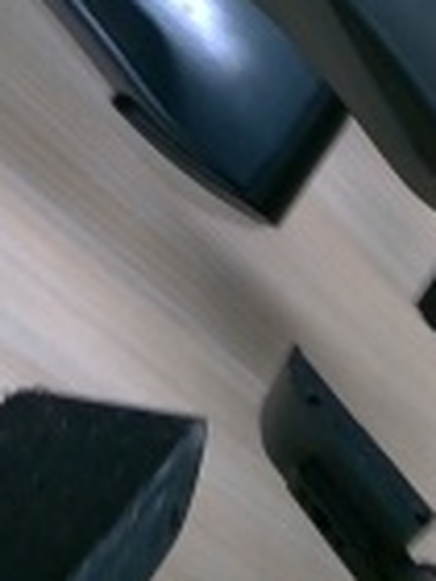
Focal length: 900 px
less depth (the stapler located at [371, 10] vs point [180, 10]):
The stapler located at [371, 10]
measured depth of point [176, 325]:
24.3 cm
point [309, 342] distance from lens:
27.5 cm
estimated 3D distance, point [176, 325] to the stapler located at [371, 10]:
12.5 cm
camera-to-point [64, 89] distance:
20.4 cm
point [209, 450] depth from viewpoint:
26.2 cm
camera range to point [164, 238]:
23.3 cm
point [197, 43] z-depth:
20.3 cm
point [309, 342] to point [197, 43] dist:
10.5 cm
